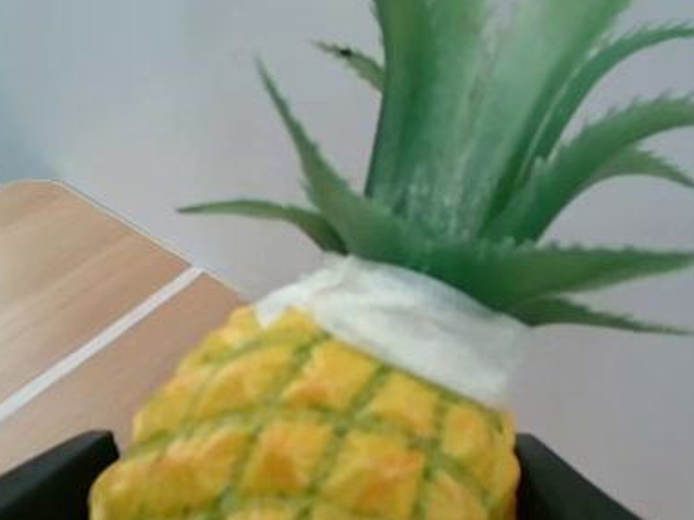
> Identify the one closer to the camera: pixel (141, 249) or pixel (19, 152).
Looks like pixel (141, 249).
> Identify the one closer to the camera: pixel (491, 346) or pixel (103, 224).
Looks like pixel (491, 346).
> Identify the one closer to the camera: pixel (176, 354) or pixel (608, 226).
Looks like pixel (608, 226).
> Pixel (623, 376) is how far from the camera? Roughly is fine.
The depth is 13 inches.
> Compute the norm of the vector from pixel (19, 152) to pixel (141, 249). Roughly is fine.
It comes to 8 inches.
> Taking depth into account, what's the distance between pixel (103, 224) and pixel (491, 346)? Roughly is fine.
Best guess: 22 inches.
